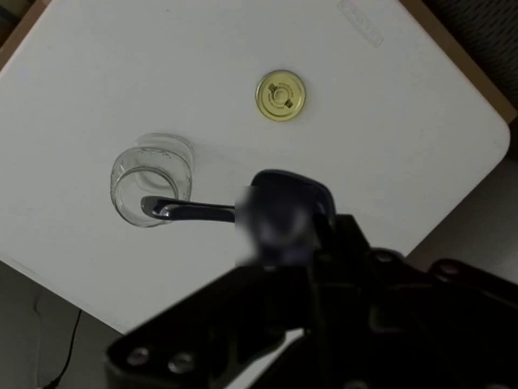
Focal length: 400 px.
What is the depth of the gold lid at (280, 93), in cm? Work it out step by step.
Actual size ≈ 6.6 cm
Edge pixels: (280, 70), (280, 121)
Apparent size = 121 − 70 = 51 px
Distance = focal length × actual size ÷ apparent size = 400 × 6.6 ÷ 51 = 51.8 cm
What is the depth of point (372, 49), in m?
0.53
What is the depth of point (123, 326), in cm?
61.2
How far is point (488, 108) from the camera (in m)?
0.58
